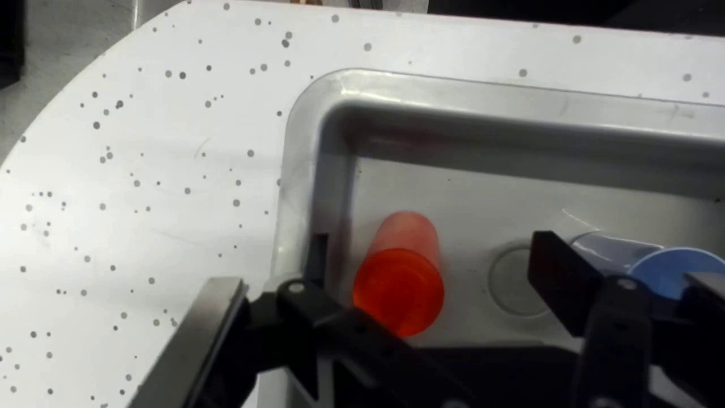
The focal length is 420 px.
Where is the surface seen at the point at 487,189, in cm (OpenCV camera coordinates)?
(6.9, -0.8, 23.0)

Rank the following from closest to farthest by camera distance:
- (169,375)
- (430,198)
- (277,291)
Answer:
1. (169,375)
2. (277,291)
3. (430,198)

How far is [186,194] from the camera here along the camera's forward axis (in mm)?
184

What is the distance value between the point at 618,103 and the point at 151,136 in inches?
7.56

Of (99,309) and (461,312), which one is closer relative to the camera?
(99,309)

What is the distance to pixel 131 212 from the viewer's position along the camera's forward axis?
0.19 meters

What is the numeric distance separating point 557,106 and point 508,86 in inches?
0.79

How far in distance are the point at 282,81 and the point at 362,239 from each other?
10.2 cm

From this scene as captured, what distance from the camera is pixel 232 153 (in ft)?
0.59

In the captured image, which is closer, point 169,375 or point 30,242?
point 169,375

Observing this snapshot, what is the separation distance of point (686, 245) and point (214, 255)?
0.24m

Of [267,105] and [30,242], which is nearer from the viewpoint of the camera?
[267,105]

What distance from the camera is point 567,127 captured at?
16.4 centimetres

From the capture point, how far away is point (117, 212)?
0.620ft

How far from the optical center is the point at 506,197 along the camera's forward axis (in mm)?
230

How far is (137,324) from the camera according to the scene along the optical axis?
0.630ft

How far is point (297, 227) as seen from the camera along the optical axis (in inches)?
6.91

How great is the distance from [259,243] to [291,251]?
0.02m

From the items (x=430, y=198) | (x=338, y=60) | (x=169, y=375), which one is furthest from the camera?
(x=430, y=198)

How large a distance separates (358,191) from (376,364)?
16.0 cm

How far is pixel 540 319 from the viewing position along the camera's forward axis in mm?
235

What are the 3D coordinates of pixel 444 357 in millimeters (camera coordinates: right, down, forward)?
(17, 32, 87)

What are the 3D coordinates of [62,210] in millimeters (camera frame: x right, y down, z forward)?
(-138, 3, 192)
